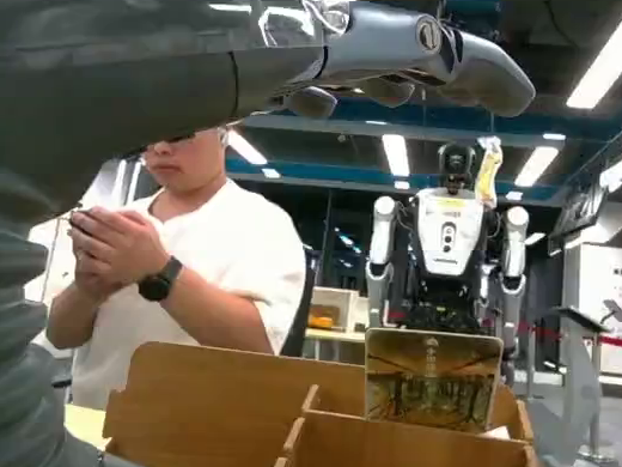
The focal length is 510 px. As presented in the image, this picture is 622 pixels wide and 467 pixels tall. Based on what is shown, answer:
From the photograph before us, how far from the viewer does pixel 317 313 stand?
122.24 inches

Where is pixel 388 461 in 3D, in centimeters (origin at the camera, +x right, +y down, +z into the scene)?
(3.4, 9.9, 22.3)

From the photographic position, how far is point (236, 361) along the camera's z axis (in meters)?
0.273

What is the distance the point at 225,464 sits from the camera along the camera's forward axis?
272 millimetres

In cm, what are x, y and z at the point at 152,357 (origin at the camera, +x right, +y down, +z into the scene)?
(-8.0, 6.3, 28.2)

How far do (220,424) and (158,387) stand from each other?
0.123ft

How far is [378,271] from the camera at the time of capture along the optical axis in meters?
2.105

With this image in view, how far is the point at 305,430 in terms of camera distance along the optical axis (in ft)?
0.764

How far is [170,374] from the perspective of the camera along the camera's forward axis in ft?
0.919

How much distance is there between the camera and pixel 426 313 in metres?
2.090

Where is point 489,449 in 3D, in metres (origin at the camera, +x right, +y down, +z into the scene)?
(0.076, 0.092, 0.210)

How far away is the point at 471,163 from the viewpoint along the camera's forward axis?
2.138m

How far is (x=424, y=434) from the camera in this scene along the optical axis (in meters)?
0.219

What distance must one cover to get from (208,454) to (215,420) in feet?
0.056
